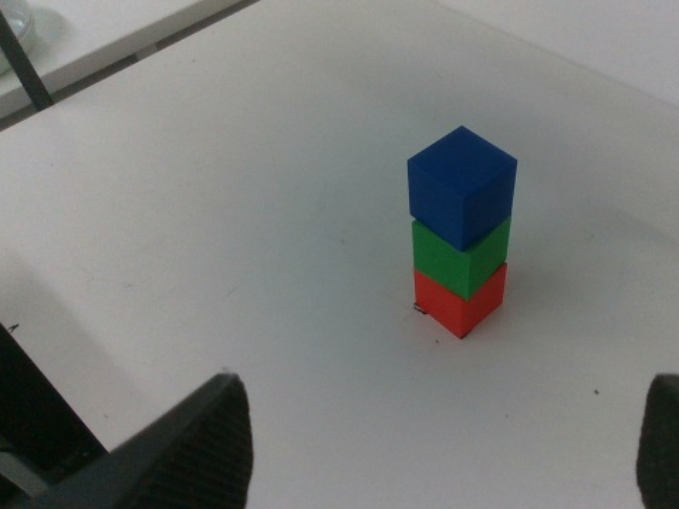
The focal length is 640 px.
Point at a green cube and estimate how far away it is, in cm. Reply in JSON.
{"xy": [456, 268], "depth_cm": 43.2}
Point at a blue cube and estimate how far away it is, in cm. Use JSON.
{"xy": [462, 169], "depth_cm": 38.9}
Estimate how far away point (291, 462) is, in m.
0.44
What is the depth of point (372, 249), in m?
0.55
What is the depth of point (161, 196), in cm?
59.7
